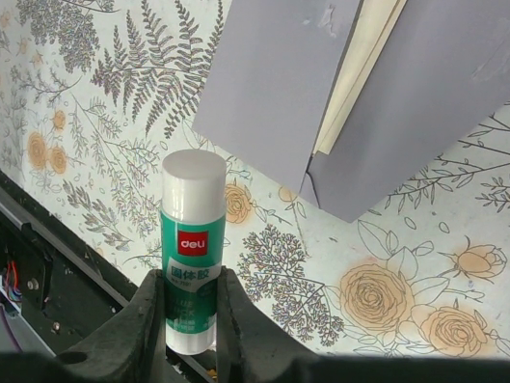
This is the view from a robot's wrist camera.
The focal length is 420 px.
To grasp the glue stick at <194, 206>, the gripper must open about 1.8cm.
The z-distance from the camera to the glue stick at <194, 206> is 11.2cm.
